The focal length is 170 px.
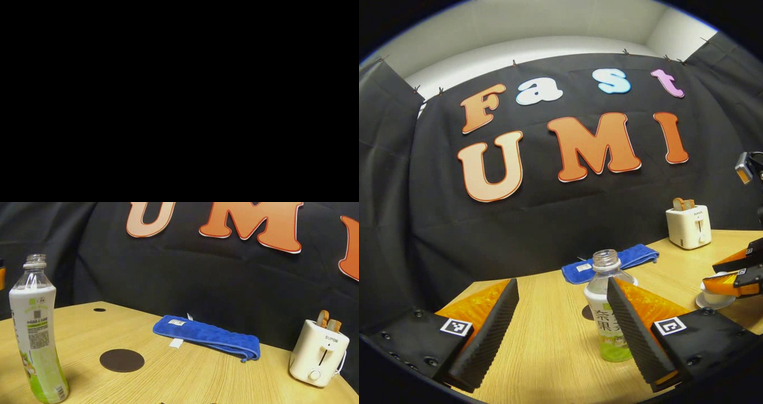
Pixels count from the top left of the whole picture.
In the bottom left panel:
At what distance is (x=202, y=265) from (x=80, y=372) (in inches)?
19.31

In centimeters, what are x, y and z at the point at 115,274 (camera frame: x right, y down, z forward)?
(-29.0, -15.5, 73.1)

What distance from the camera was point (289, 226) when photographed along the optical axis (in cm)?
40.4

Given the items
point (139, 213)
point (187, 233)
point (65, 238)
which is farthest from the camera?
point (65, 238)

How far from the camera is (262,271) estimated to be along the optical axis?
0.47 m

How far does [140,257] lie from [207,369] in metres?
0.55

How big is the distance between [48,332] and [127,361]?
0.19 meters

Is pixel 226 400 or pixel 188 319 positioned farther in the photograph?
pixel 188 319

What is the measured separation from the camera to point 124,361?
299 mm

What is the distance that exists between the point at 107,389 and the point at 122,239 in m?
0.70

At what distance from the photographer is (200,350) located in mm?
405

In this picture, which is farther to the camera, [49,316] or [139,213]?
[139,213]

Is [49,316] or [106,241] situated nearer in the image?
[49,316]

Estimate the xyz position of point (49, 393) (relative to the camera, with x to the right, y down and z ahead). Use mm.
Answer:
(-171, 118, 138)

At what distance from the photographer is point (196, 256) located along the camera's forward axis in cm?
56.0

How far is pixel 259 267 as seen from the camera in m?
0.47

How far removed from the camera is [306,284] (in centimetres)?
40.3

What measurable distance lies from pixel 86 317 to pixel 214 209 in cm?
62.7

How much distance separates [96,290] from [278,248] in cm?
82.6

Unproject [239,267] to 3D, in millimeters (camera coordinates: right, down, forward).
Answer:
(185, -133, 501)

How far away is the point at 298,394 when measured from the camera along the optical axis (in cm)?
22.6

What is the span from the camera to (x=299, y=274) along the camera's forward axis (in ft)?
1.35

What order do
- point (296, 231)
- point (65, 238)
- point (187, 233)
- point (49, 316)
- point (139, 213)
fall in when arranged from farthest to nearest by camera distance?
point (65, 238) → point (139, 213) → point (187, 233) → point (296, 231) → point (49, 316)
